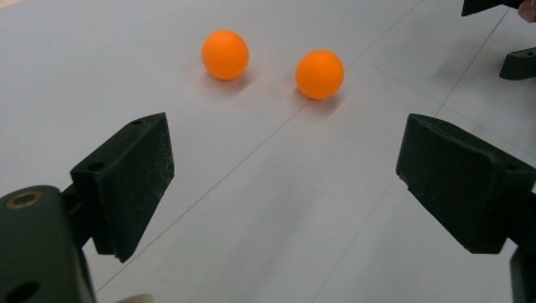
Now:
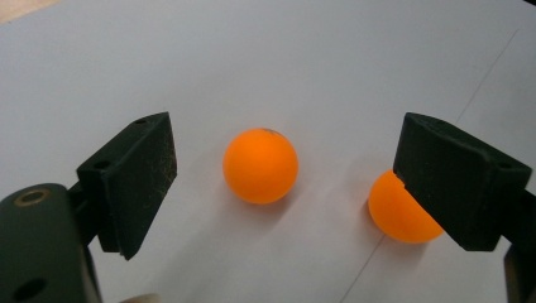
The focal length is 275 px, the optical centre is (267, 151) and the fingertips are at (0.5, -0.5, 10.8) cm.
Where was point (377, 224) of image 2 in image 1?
[302, 91]
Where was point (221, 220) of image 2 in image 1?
[201, 92]
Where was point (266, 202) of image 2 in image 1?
[228, 78]
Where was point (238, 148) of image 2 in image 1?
[210, 44]
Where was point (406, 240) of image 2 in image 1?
[319, 97]
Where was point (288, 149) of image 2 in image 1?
[243, 45]
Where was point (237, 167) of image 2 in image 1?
[210, 56]
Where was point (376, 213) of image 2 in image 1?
[301, 86]
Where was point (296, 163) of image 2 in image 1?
[247, 54]
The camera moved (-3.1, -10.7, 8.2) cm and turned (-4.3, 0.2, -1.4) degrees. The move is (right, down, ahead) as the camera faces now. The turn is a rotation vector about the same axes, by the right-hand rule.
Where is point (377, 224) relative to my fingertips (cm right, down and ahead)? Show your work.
Match in image 1: (302, 91)
Lens distortion: small
With the camera's turn undone = (302, 91) rotated by (4.3, -0.2, 1.4) degrees = (303, 70)
Shift in y = 70 − 224 = -154 px
Pixels from centre = 70 − 151 = -81 px
Depth = (focal length × move down − pixels from centre × move ahead) / shift = (275 × (-10.7) − (-81) × 8.2) / (-154) = (-2942.5 − (-664.2)) / (-154) = -2278.3 / (-154) = 14.8 cm
Right of the camera = (x − centre x) × depth / focal length = (377 − 267) × 14.8 / 275 = 5.9 cm
Down from the camera = (y − centre y) × depth / focal length = (224 − 151) × 14.8 / 275 = 3.9 cm
From the fingertips = (right, down, depth) − fingertips = (5.9, 3.9, 14.8) − (0.5, -0.5, 10.8) = (5.4, 4.4, 4.0) cm
If I closed now, would that point be between the fingertips? no
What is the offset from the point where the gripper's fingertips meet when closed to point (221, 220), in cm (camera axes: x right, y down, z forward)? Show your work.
Match in image 1: (201, 92)
Lens distortion: small
With the camera's turn undone = (201, 92) rotated by (4.3, -0.2, 1.4) degrees = (200, 68)
Shift in y = 68 − 220 = -152 px
Pixels from centre = 68 − 151 = -83 px
Depth = (focal length × move down − pixels from centre × move ahead) / shift = (275 × (-10.7) − (-83) × 8.2) / (-152) = (-2942.5 − (-680.6)) / (-152) = -2261.9 / (-152) = 14.9 cm
Right of the camera = (x − centre x) × depth / focal length = (221 − 267) × 14.9 / 275 = -2.5 cm
Down from the camera = (y − centre y) × depth / focal length = (220 − 151) × 14.9 / 275 = 3.7 cm
From the fingertips = (right, down, depth) − fingertips = (-2.5, 3.7, 14.9) − (0.5, -0.5, 10.8) = (-3.0, 4.2, 4.1) cm
If I closed now, would that point be between the fingertips? no
